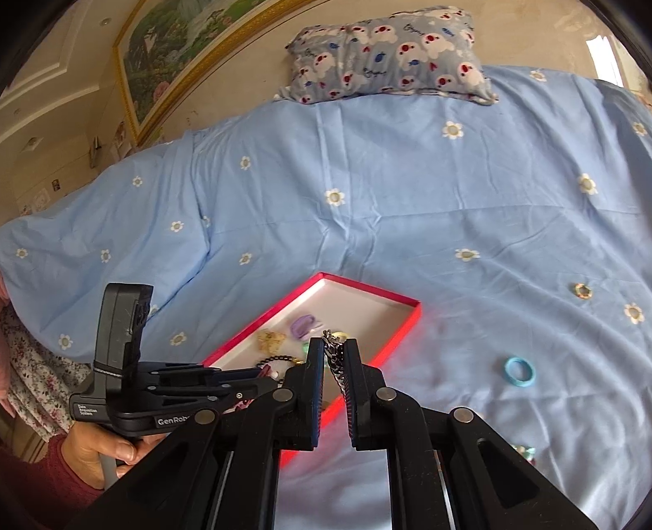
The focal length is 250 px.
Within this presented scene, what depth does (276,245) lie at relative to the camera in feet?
2.245

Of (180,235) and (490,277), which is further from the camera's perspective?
(180,235)

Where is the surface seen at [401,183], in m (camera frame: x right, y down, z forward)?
(0.168, -0.186, 0.535)

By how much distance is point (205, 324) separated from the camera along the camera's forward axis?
1.718 ft

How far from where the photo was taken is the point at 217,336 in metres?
0.460

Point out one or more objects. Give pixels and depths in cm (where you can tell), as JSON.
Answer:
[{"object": "patterned pillow", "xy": [387, 58]}, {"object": "blue flowered bedsheet", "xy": [407, 203], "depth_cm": 53.0}, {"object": "small gold ring", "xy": [582, 291]}, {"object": "blue ring-shaped hair tie", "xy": [520, 371]}]

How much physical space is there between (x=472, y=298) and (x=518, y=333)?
87 millimetres

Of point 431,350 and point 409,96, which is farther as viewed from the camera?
point 409,96

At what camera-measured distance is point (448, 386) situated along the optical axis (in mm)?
232

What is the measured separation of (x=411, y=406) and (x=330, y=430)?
21.2 cm

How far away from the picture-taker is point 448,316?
31.6 centimetres

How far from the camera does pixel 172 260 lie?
763 mm

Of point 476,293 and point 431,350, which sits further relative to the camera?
point 476,293

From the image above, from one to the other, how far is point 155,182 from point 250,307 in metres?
0.740

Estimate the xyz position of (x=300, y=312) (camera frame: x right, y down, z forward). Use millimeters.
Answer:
(-44, 81, 435)

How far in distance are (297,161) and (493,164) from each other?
46.9 cm

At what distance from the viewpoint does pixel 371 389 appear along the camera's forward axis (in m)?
0.081

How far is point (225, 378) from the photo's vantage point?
8.19 inches
